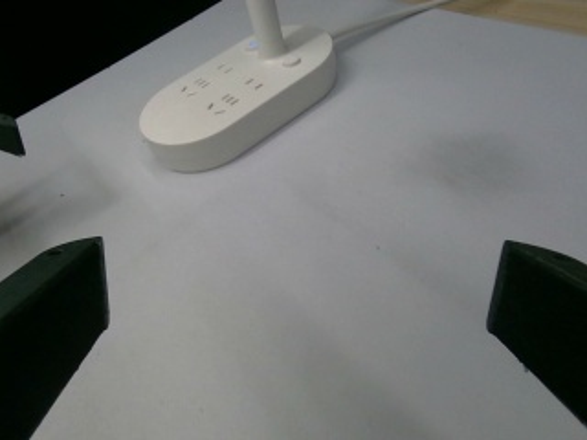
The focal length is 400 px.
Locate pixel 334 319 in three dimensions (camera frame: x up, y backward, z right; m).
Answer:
(-0.052, -0.210, 0.021)

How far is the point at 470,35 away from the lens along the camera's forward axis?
34.8cm

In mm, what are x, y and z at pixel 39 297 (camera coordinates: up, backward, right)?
(-14, -66, -45)

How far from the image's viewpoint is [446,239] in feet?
0.747

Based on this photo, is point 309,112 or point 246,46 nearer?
point 309,112

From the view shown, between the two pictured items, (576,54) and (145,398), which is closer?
(145,398)

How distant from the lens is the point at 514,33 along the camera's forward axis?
1.102ft

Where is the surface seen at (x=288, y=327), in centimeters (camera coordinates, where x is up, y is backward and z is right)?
(-5.7, -21.2, -0.3)

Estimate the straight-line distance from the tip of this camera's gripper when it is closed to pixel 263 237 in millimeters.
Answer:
143

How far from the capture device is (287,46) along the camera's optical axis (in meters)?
0.342

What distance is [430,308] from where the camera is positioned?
8.04 inches

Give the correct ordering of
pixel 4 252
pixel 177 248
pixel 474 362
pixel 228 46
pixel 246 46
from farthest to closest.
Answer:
pixel 228 46 > pixel 246 46 > pixel 4 252 > pixel 177 248 > pixel 474 362

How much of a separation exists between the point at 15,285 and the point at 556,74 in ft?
1.130

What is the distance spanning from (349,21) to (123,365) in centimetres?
38.0

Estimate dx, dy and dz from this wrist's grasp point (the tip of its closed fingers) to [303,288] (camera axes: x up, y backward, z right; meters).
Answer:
(-0.032, -0.112, 0.007)

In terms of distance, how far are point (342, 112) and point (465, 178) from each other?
0.111 metres

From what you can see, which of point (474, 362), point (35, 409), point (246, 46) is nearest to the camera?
point (35, 409)

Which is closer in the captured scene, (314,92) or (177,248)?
(177,248)

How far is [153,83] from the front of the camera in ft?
1.374

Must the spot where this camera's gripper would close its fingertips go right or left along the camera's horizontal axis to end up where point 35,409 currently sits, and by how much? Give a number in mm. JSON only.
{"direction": "left", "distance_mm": 43}

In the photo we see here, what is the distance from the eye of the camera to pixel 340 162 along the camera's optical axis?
284mm

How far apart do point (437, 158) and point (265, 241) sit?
0.124 m

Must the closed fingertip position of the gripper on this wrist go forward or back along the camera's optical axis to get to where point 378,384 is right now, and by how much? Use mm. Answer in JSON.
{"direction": "forward", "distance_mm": 73}

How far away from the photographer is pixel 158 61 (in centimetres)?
45.1

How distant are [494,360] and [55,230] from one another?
0.997ft

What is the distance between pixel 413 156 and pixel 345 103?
8.3cm

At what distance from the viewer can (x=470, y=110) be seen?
0.290 meters
